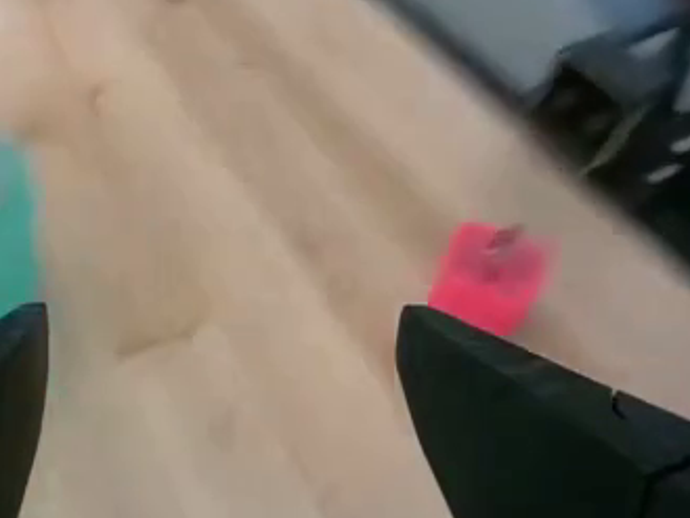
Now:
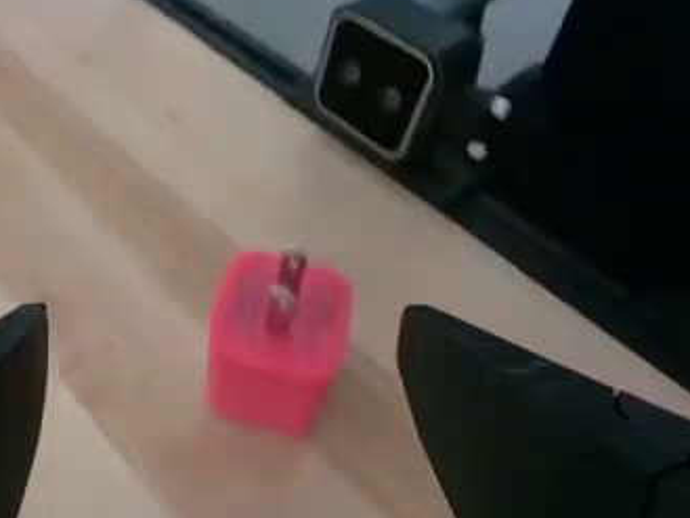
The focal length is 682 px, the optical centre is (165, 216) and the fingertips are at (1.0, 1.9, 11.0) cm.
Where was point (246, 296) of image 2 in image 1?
[469, 252]
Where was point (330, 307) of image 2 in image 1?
[527, 268]
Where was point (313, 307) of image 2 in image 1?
[514, 266]
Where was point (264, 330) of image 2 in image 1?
[481, 278]
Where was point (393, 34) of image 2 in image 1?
[602, 82]
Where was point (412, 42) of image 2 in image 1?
[617, 90]
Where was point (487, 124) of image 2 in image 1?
[677, 152]
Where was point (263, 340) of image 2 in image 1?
[479, 284]
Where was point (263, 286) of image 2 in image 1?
[479, 248]
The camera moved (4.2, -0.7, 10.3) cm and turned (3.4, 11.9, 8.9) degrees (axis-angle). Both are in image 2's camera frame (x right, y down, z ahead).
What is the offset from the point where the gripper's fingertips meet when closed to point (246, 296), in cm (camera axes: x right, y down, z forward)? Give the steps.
Match in image 1: (469, 252)
Lens distortion: small
Without the rotation = (469, 252) rotated by (-3.4, -11.9, -8.9) degrees = (317, 255)
Parallax in x = 317 − 246 = 71 px
Pixels from centre = 317 − 165 = 152 px
Depth = (focal length × move right − pixels from centre × move ahead) / parallax = (682 × 4.2 − 152 × 10.3) / 71 = (2864.4 − 1565.6) / 71 = 1298.8 / 71 = 18.3 cm
Right of the camera = (x − centre x) × depth / focal length = (246 − 165) × 18.3 / 682 = 2.2 cm
Down from the camera = (y − centre y) × depth / focal length = (296 − 216) × 18.3 / 682 = 2.1 cm
Offset = (right, down, depth) − fingertips = (2.2, 2.1, 18.3) − (1.0, 1.9, 11.0) = (1.2, 0.2, 7.3) cm
Between the fingers? no
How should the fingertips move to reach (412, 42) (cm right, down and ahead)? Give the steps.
Match in image 1: (617, 90)
Lens distortion: too large to triangulate
Depth ≈ 21.7 cm
Right of the camera = (x − centre x) × depth / focal length = (412 − 165) × 21.7 / 682 = 7.9 cm
Down from the camera = (y − centre y) × depth / focal length = (42 − 216) × 21.7 / 682 = -5.5 cm
Offset = (right, down, depth) − fingertips = (7.9, -5.5, 21.7) − (1.0, 1.9, 11.0) = (6.9, -7.4, 10.7) cm
Between the fingers? no
